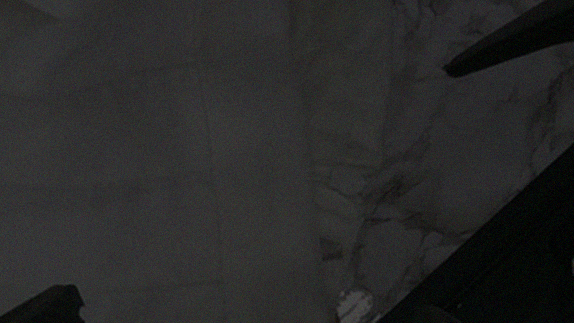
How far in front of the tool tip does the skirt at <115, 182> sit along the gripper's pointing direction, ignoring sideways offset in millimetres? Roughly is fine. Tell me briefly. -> Around 76 mm to go.
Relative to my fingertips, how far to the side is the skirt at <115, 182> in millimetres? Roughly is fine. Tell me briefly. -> Roughly 46 mm left for the skirt at <115, 182>.
